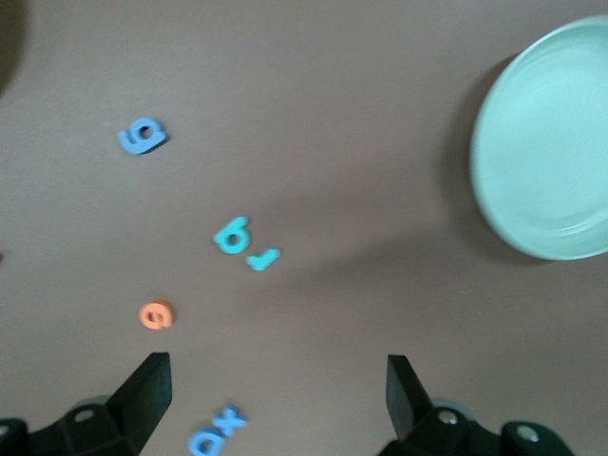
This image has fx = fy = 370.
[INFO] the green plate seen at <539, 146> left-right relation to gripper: right
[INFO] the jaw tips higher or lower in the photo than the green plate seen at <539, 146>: lower
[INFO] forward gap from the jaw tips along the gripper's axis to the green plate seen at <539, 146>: 17.4 centimeters
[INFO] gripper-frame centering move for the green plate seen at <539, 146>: right 22.0 centimeters / up 11.4 centimeters
